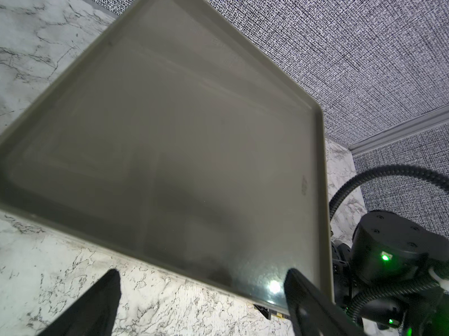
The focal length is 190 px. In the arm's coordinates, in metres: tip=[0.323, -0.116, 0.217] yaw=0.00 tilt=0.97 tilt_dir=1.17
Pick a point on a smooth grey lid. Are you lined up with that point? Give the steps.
Smooth grey lid: pixel (162, 155)
Where the gripper would land, going straight down: (188, 274)
Gap right in the image ≈ -0.020 m
Gap up in the image ≈ 0.062 m
Image right, in the arm's axes = (cos(yaw), sin(yaw)) = (cos(0.00), sin(0.00)) = (1.000, 0.000)
Image up, in the arm's axes = (-sin(yaw), cos(yaw)) = (0.000, 1.000)
Move = gap right × image right + gap up × image up = -0.020 × (1.000, 0.000) + 0.062 × (0.000, 1.000) = (-0.020, 0.062) m
Goal = tip + move = (0.323, -0.116) + (-0.020, 0.062) = (0.303, -0.054) m
Length of the move = √((-0.020)² + 0.062²) = 0.065 m
Lined up (within 0.02 m)? 0.065 ≥ 0.02, so no
